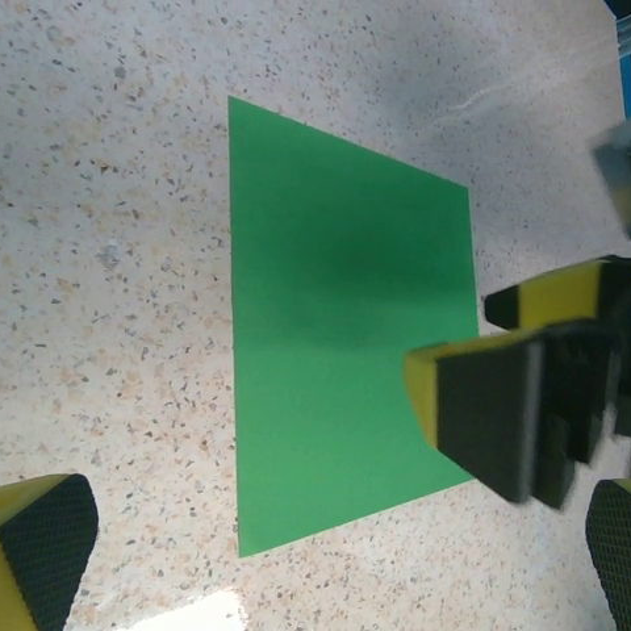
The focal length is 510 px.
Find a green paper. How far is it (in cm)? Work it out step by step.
Pixel: (354, 243)
Endpoints: (351, 143), (359, 517)
Size in pixels = √((359 - 351)² + (517 - 143)²) = 374 px
Physical size ≈ 19.5 cm
Depth = focal length × physical size / size in pixels = 510 × 19.5 / 374 = 26.6 cm
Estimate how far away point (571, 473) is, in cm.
16.6
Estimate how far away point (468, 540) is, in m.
0.316
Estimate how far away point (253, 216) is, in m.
0.228
